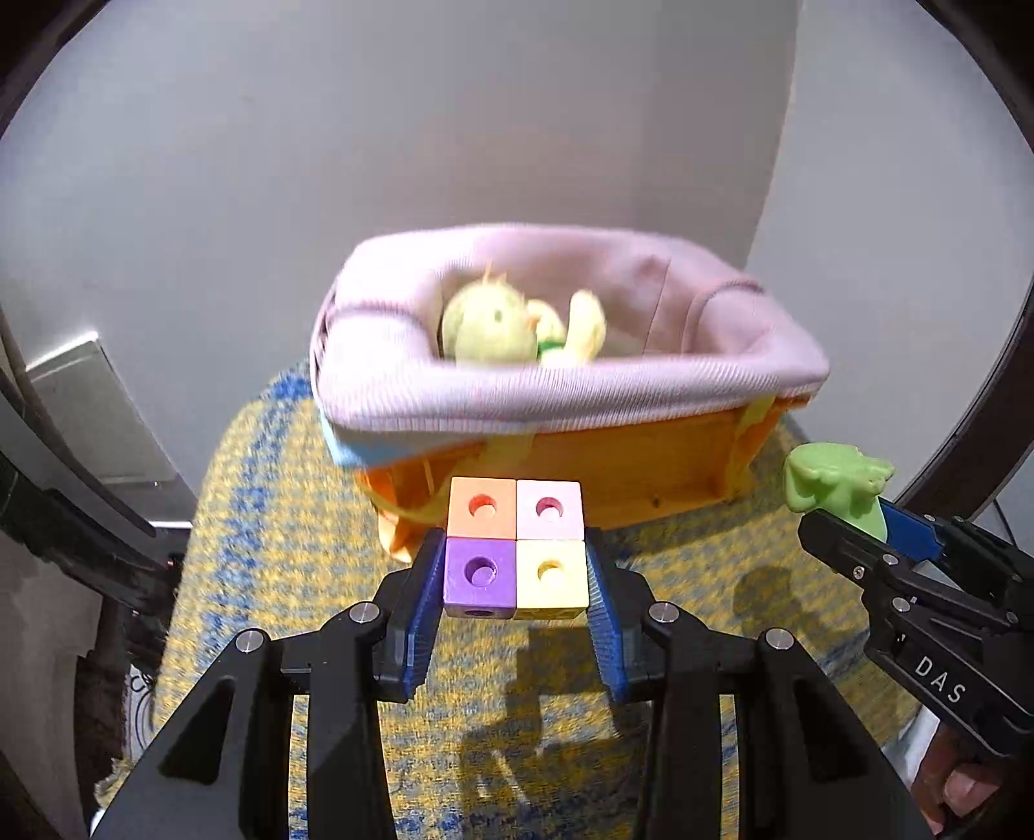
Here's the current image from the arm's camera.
the four-colour cube block located at (547, 506) grip opening ... 18 millimetres
depth at the four-colour cube block located at (547, 506) ... 107 millimetres
Euclidean the four-colour cube block located at (547, 506)–the coloured cube located at (479, 587) ... 30 millimetres
